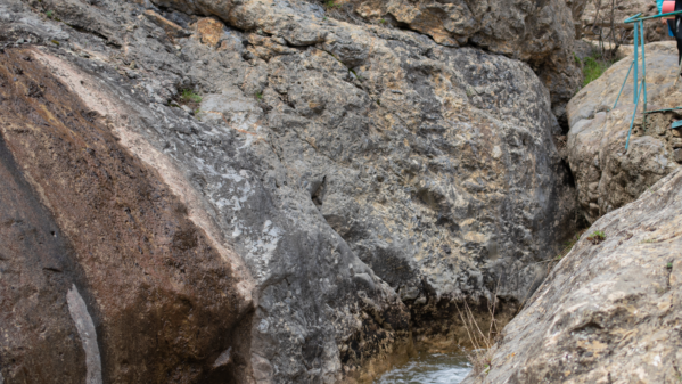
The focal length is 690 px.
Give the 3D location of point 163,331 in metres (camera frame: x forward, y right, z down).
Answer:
(5.35, -1.34, 1.06)

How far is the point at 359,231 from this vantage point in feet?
24.5

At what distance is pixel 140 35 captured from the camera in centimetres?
770

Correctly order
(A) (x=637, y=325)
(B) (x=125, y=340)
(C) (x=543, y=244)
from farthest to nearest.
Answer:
(C) (x=543, y=244) → (B) (x=125, y=340) → (A) (x=637, y=325)

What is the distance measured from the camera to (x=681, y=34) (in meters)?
7.21

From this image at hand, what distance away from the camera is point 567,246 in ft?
29.7

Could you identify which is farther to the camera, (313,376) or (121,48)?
(121,48)

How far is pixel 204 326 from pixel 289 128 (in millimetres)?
2748

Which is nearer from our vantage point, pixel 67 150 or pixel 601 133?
pixel 67 150

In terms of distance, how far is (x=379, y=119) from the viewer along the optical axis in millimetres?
8227

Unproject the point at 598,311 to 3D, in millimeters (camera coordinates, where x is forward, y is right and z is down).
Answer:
(2972, 1139, 529)

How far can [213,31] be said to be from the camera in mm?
8176

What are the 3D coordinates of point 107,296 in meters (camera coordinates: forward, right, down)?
(5.11, -1.67, 0.76)

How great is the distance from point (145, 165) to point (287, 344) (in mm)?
1951

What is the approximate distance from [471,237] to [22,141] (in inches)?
194

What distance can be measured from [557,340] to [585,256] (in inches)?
54.7

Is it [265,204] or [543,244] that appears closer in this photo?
[265,204]

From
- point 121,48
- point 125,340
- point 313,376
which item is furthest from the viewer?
point 121,48

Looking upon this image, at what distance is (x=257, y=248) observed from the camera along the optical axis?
619 cm

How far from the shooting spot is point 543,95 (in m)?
9.82

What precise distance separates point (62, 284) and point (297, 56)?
4.16 m

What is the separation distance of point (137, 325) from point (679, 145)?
581 centimetres

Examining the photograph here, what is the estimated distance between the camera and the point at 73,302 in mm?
4942
